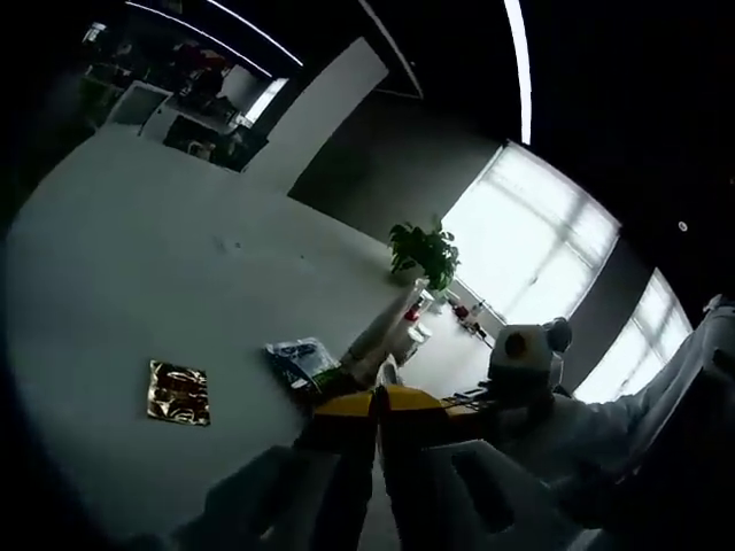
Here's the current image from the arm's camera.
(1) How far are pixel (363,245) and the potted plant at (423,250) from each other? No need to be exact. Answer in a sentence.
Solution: As the crow flies, pixel (363,245) to the potted plant at (423,250) is 37 centimetres.
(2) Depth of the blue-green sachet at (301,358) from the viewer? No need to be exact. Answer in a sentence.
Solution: The distance from the camera to the blue-green sachet at (301,358) is 31 centimetres.
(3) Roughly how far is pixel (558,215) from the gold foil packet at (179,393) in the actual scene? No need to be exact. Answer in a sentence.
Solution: The real-world distance between pixel (558,215) and the gold foil packet at (179,393) is approximately 300 centimetres.
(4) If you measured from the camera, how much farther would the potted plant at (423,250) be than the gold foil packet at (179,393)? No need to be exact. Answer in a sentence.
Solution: Depth-wise, the potted plant at (423,250) exceeds the gold foil packet at (179,393) by 92 centimetres.
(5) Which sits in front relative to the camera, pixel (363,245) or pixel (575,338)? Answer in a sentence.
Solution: Of pixel (363,245) and pixel (575,338), the shallower in depth is pixel (363,245).
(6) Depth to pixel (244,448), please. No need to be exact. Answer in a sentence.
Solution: The camera sees pixel (244,448) at a depth of 15 centimetres.
